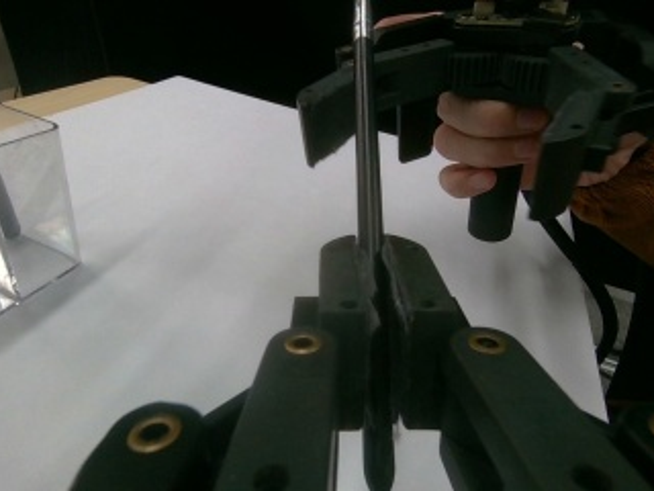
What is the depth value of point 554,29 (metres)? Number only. 0.166
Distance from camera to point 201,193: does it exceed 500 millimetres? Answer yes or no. no
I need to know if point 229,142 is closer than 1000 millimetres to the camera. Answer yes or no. yes
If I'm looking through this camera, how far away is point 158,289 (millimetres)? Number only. 258
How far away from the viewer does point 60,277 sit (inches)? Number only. 9.9
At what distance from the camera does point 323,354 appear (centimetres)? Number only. 6.9
